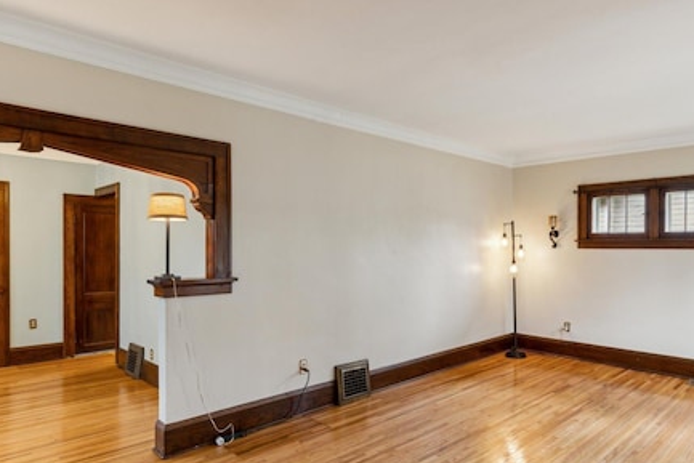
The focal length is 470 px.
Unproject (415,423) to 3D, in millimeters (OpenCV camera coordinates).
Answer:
(582, 1590, 3738)

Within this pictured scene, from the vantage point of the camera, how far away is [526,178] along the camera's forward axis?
20.6ft

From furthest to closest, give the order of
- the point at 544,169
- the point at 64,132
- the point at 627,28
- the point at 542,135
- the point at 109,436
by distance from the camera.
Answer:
the point at 544,169, the point at 542,135, the point at 109,436, the point at 64,132, the point at 627,28

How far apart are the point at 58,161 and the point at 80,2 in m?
4.73

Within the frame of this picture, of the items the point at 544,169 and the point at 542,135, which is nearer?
the point at 542,135

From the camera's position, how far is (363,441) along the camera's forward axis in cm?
344

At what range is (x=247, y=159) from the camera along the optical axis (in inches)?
151

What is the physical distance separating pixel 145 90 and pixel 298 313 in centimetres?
204

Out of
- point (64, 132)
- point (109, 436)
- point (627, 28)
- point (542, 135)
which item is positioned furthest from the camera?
point (542, 135)

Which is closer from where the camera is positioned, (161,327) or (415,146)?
(161,327)

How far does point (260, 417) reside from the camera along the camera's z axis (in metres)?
3.78

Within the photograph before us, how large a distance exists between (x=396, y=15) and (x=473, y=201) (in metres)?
3.61

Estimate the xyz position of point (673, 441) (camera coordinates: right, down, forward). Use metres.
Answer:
(2.45, 1.57, 3.16)

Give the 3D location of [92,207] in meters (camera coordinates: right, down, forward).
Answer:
(-3.45, -0.31, 6.90)

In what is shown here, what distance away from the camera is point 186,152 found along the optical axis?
3516 mm

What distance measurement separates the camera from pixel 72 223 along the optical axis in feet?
22.1

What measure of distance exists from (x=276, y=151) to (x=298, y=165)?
24 centimetres

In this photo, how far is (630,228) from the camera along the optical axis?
526cm

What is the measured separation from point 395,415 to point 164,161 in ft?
8.90

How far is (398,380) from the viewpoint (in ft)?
15.8

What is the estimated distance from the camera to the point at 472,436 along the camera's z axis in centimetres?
344

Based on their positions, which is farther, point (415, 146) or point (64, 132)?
point (415, 146)

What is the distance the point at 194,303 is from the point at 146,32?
5.87 feet
